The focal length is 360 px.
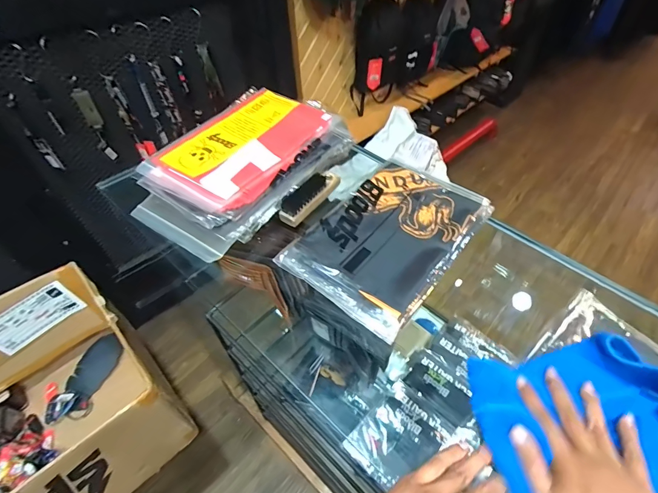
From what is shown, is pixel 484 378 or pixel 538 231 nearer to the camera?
pixel 484 378

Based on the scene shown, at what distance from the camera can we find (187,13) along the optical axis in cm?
109.2

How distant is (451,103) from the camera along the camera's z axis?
2153 mm

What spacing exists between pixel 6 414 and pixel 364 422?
1042mm

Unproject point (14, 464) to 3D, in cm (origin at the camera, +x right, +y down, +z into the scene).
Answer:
(-78.9, 55.0, 101.1)

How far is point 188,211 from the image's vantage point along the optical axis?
546mm

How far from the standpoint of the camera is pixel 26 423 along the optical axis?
1.112 meters

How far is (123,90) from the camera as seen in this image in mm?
1102

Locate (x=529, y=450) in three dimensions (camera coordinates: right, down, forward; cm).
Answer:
(18.9, 19.0, 32.3)

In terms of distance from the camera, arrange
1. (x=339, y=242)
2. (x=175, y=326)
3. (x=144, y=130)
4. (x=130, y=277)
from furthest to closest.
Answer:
(x=175, y=326)
(x=130, y=277)
(x=144, y=130)
(x=339, y=242)

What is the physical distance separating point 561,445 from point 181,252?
5.013ft

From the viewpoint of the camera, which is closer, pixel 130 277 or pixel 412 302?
pixel 412 302

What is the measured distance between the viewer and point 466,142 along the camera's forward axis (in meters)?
2.301

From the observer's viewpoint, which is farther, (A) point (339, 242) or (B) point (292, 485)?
(B) point (292, 485)

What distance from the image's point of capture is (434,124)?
2127 millimetres

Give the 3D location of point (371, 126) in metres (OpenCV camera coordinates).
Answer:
(0.248, -0.686, 1.983)

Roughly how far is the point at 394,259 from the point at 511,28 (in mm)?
2314

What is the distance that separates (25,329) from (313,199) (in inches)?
39.63

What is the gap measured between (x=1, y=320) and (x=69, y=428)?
1.145 feet

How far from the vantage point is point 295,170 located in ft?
1.900

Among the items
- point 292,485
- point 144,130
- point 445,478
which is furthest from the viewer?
point 292,485

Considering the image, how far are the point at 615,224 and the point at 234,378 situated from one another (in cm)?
232.3

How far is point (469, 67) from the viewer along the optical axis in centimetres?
205.3
